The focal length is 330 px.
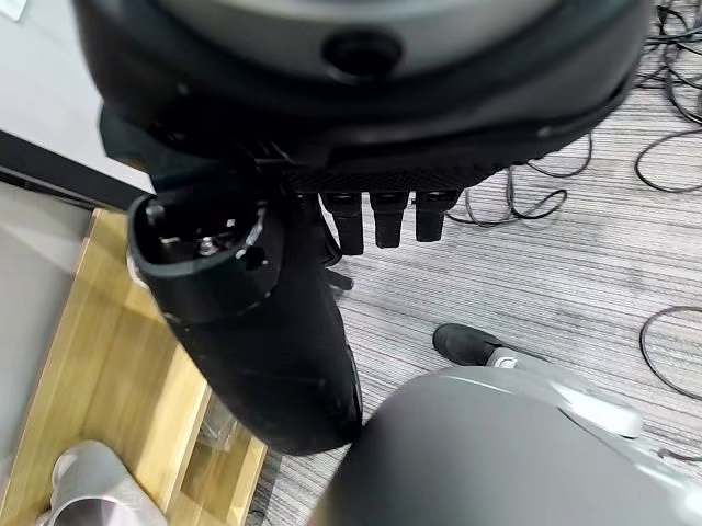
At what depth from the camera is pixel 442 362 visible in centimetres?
58.7

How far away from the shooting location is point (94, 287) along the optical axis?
510 millimetres

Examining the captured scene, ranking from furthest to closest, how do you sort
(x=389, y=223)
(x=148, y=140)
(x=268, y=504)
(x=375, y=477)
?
(x=268, y=504), (x=389, y=223), (x=375, y=477), (x=148, y=140)

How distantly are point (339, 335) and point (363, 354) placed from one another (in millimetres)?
584

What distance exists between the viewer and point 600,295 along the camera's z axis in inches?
20.01

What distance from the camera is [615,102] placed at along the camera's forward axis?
51 mm

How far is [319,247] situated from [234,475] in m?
0.649

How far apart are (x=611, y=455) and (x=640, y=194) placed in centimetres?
57.4

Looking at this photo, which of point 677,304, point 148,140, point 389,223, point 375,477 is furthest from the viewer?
point 677,304

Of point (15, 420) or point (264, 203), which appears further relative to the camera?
point (15, 420)

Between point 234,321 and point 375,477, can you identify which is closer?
point 234,321

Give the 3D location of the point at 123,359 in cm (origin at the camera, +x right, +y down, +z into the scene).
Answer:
(-34.3, 13.2, 51.1)

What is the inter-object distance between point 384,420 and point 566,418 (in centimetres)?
7.1

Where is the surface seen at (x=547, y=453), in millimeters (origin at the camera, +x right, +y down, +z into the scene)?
(59, 53, 99)

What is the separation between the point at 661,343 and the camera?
0.469m

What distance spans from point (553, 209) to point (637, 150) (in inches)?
5.75

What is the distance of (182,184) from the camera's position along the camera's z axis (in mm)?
63

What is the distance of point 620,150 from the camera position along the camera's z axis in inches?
20.86

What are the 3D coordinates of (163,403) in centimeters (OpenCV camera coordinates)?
(-25.1, 17.7, 45.4)

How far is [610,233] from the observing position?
51.7cm

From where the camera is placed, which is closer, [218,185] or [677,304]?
[218,185]

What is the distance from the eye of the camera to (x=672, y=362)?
1.507 feet

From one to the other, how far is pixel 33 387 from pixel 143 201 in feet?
2.021
